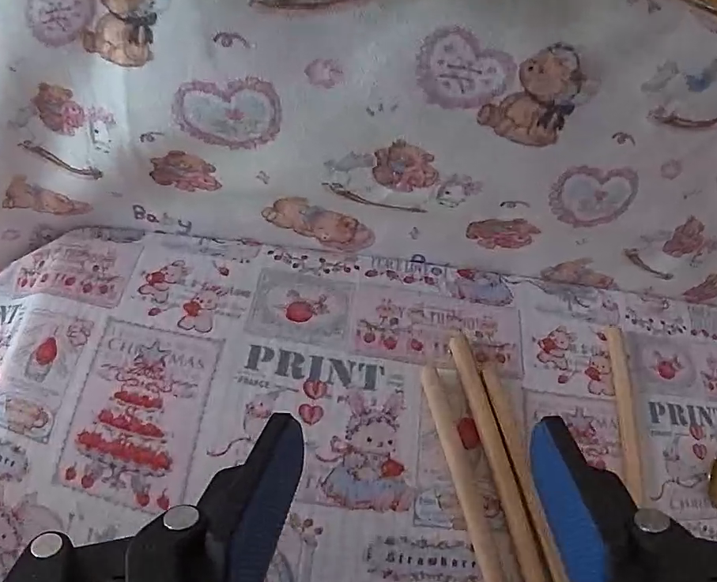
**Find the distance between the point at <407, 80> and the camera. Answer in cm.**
13.6

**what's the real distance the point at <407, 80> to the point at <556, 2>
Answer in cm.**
5.1

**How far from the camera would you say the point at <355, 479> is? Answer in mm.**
163

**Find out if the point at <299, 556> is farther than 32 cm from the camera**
no

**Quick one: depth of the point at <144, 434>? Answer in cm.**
16.3

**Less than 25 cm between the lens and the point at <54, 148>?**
yes

